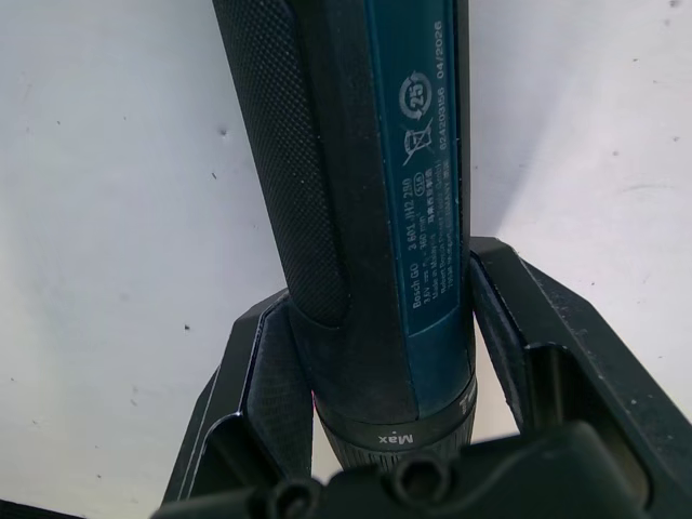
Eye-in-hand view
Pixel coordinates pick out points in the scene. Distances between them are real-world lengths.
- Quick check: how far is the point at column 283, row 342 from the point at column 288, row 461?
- about 0.8 in
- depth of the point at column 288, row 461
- about 2.7 in
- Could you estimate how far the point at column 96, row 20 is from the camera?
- about 3.5 in
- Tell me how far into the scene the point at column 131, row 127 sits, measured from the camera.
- about 3.9 in
